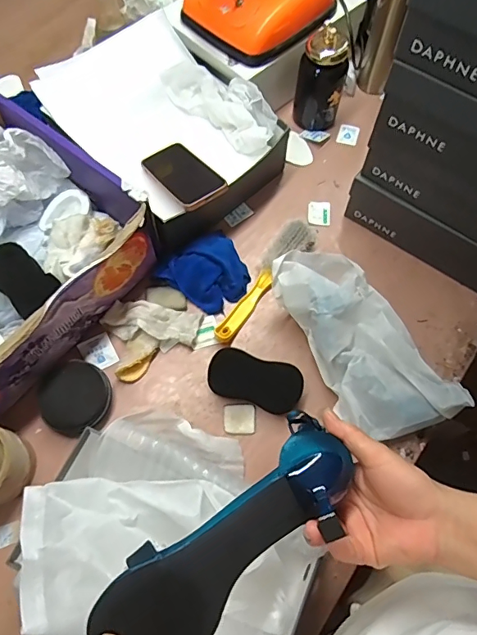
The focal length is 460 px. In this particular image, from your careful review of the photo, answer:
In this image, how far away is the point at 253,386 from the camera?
633mm

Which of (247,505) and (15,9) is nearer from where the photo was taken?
(247,505)

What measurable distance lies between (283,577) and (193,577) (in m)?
0.236

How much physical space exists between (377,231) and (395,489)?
470 millimetres

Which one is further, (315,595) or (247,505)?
(315,595)

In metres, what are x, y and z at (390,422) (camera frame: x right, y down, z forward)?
(0.192, 0.133, 0.586)

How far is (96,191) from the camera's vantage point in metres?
0.672

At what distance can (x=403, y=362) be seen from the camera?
0.594 meters

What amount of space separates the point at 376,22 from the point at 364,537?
791 millimetres

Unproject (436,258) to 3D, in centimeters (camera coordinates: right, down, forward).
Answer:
(30.5, -9.0, 71.5)

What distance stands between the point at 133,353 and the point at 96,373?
2.19 inches

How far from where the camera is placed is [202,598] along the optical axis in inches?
12.81

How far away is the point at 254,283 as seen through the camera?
0.704 m

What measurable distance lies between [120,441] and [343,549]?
281mm

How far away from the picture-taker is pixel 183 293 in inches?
26.99

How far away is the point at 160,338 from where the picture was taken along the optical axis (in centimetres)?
64.7

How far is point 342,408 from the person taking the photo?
606 millimetres

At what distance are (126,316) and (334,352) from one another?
29.4 centimetres

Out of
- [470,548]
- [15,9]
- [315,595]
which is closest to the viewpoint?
[470,548]

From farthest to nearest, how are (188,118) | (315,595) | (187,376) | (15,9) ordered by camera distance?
(15,9), (188,118), (187,376), (315,595)

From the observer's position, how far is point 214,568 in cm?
32.2

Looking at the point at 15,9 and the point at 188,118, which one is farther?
the point at 15,9

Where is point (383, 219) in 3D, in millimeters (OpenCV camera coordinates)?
(225, -151, 717)
